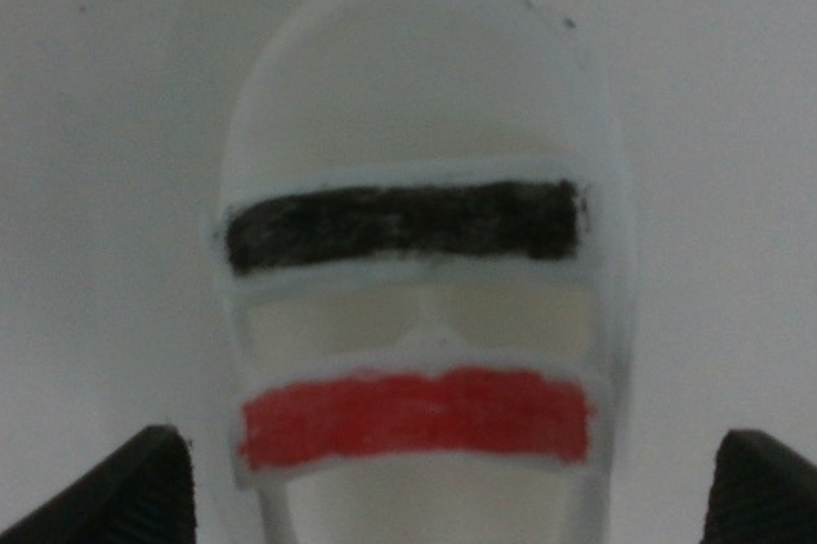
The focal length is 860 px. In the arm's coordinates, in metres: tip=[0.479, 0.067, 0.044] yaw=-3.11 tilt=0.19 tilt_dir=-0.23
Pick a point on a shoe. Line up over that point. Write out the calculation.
Shoe: at (411, 303)
Spot straight below the gripper: (449, 491)
Offset right in the image ≈ -0.007 m
Offset up in the image ≈ 0.025 m
Image right, in the arm's axes = (cos(yaw), sin(yaw)) = (cos(-3.11), sin(-3.11)) = (-1.000, -0.032)
Image up, in the arm's axes = (-sin(yaw), cos(yaw)) = (0.032, -1.000)
Move = offset right × image right + offset up × image up = -0.007 × (-1.000, -0.032) + 0.025 × (0.032, -1.000) = (0.008, -0.025) m
Goal = tip + move = (0.479, 0.067) + (0.008, -0.025) = (0.487, 0.042) m
Length of the move = √(0.008² + (-0.025)²) = 0.026 m
Lined up to begin with (within 0.02 m)? 0.026 ≥ 0.02, so no
